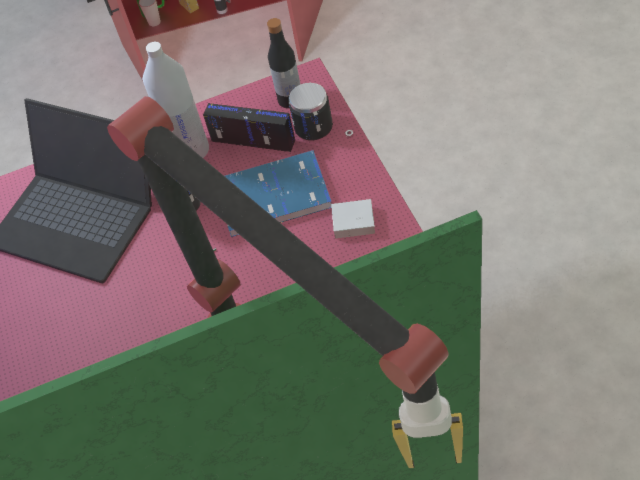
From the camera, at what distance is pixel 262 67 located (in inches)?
141.23

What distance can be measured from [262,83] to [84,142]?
45.4 centimetres

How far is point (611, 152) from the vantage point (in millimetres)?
3135

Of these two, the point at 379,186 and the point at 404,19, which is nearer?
the point at 379,186

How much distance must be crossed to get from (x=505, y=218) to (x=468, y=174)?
0.22 meters

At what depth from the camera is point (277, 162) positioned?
2064 mm

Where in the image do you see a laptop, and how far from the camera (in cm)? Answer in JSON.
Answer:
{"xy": [76, 196], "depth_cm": 209.5}

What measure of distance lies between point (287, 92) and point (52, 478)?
978mm

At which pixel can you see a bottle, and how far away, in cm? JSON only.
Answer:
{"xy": [174, 97], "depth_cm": 196.1}

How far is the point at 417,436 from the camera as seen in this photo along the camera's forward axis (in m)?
1.41

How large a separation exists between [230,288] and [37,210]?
61.0 centimetres

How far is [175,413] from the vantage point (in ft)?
5.38

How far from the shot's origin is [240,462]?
73.64 inches

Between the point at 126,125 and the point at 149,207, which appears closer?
the point at 126,125

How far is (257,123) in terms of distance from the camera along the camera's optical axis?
205.6cm

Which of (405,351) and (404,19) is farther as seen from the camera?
(404,19)

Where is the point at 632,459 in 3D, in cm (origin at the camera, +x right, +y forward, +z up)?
(83.0, 252.1, -58.3)

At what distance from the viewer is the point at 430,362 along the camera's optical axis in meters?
1.30

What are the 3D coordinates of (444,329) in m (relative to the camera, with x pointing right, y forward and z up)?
(0.233, 1.777, -0.168)
